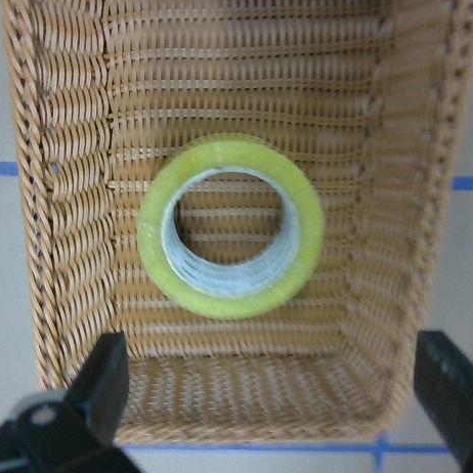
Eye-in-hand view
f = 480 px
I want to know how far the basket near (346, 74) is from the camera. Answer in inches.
12.0 in

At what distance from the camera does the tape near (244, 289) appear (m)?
0.300 m

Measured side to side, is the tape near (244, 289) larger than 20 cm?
No

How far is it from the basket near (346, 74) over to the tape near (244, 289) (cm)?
15.1 cm

